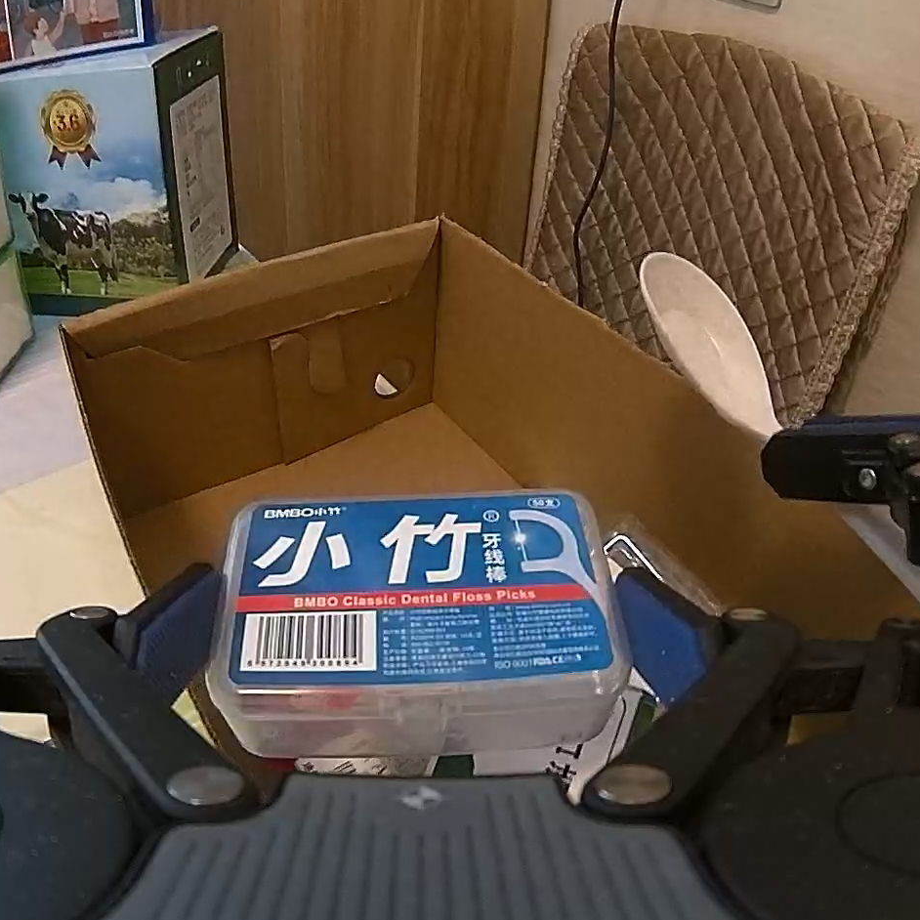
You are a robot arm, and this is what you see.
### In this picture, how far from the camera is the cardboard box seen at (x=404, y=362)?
0.436 metres

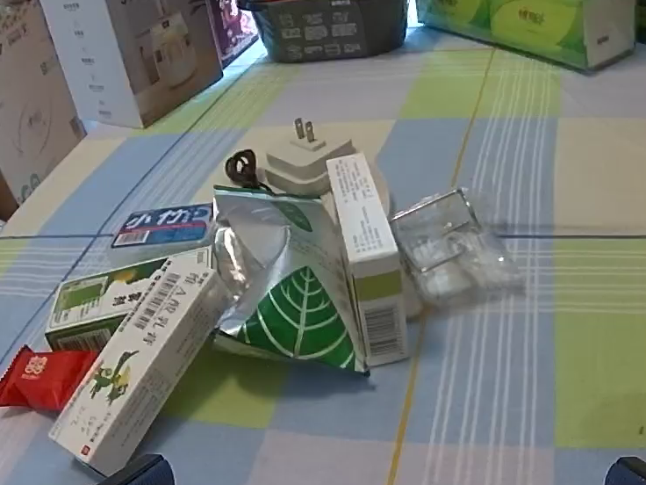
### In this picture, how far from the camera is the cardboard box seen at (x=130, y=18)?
0.593 metres

